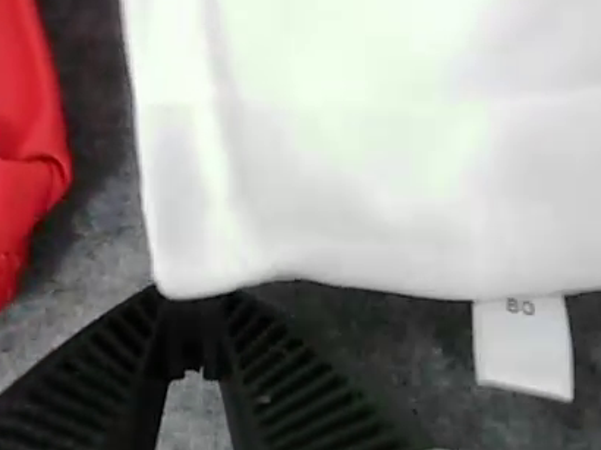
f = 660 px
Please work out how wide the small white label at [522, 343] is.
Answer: 1.7 cm or so.
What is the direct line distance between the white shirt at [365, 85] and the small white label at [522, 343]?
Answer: Around 5.5 cm.
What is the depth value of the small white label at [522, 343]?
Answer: Estimated at 12.2 cm.
